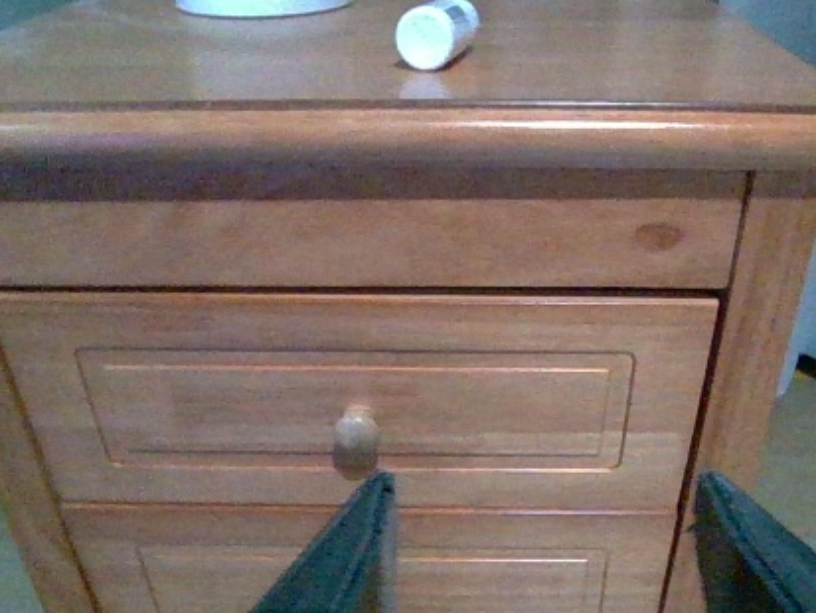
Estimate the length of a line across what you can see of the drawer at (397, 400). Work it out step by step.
Physical size ≈ 37.1 cm
Opposite edges: (21, 395), (697, 404)
Size in pixels = √((697 − 21)² + (404 − 395)²) = 676 px
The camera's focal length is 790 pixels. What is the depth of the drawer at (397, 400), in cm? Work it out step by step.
Depth = focal length × physical size ÷ size in pixels = 790 × 37.1 ÷ 676 = 43.4 cm
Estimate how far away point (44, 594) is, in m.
0.510
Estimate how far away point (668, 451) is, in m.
0.441
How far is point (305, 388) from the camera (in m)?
0.423
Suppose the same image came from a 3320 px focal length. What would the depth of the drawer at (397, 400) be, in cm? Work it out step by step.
Depth = focal length × physical size ÷ size in pixels = 3320 × 37.1 ÷ 676 = 182.2 cm
